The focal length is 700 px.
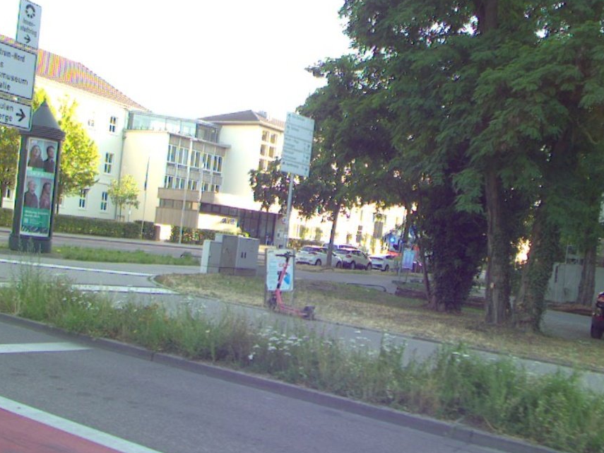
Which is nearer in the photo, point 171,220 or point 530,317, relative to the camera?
point 530,317

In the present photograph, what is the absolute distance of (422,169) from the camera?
55.4ft

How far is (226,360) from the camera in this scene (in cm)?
882

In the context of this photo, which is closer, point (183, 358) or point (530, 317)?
point (183, 358)

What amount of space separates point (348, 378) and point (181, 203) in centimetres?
5990

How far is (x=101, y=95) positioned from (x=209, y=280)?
193 feet

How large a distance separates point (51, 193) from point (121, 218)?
38143mm

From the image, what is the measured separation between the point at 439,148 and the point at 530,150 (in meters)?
3.54

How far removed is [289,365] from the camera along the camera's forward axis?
28.1ft

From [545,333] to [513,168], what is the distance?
6.31 m

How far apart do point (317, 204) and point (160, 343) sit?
2914 centimetres

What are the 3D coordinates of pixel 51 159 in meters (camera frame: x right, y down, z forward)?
(-9.14, -2.35, 25.05)

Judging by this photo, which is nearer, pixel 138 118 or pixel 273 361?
pixel 273 361

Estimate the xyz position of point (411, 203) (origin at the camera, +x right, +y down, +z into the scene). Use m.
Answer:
(3.46, -0.69, 22.48)

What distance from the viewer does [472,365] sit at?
8002 millimetres

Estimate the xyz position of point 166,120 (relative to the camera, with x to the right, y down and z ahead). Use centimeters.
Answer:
(-1542, -1148, 7871)

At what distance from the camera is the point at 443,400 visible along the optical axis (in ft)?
24.6

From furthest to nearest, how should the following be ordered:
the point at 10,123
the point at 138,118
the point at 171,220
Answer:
the point at 138,118
the point at 171,220
the point at 10,123

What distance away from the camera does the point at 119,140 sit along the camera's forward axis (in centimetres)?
7664

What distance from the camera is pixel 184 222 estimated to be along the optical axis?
66.2m

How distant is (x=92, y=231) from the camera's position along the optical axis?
51959mm

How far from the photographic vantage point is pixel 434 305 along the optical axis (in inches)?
858

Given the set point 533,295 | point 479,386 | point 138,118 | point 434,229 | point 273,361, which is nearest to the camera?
point 479,386
